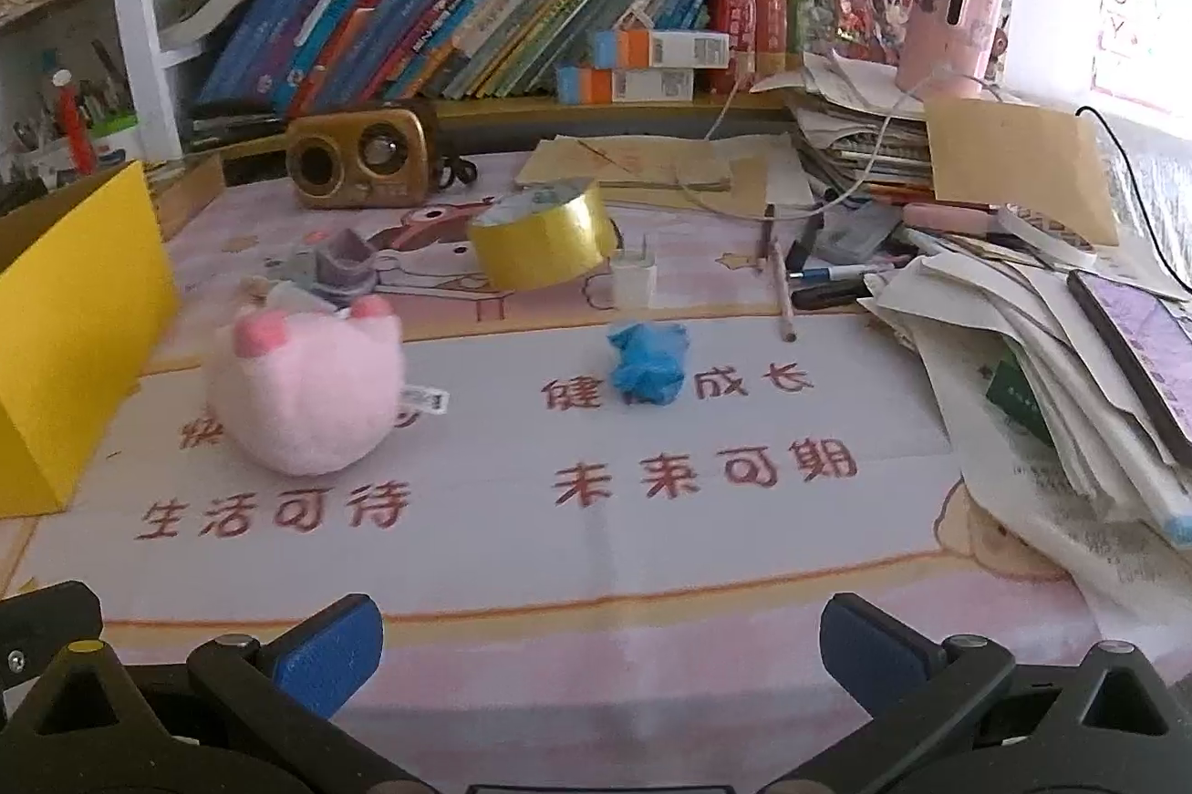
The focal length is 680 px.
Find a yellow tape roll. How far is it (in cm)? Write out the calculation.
Pixel: (550, 233)
Edge pixels: (477, 256), (608, 216)
Size in the image = sqrt((608 - 477)^2 + (256 - 216)^2) = 137 px
Real size: about 8.1 cm
Depth = focal length * real size / size in the image = 680 * 8.1 / 137 = 40.2 cm
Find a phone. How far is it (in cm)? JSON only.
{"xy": [1183, 394], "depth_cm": 23.2}
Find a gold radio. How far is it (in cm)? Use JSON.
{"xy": [378, 155], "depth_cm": 49.9}
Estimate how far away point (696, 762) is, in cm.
19.6
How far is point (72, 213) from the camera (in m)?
0.280
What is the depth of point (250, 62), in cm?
62.5
